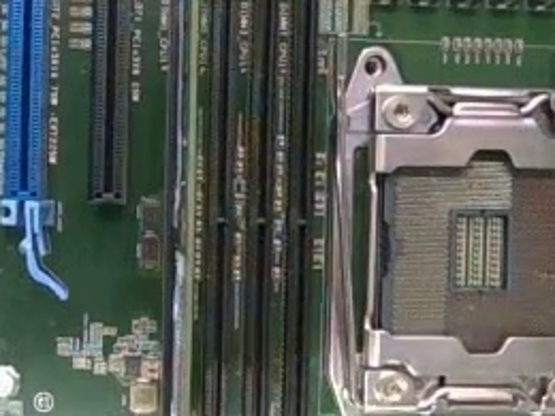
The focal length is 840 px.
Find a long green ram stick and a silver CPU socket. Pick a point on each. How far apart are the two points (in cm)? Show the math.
Long green ram stick: at (176, 176), depth ≈ 21.5 cm
Silver CPU socket: at (479, 252), depth ≈ 21.6 cm
Gap in the image plane ≈ 8.1 cm
Depth gap = 21.6 - 21.5 = 0.1 cm
Straight-line distance = sqrt(gap in the image plane^2 + depth gap^2) = sqrt(8.1^2 + 0.1^2) = 8.1 cm
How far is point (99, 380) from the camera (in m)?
0.216
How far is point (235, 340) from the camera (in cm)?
21.5
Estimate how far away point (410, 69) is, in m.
0.218
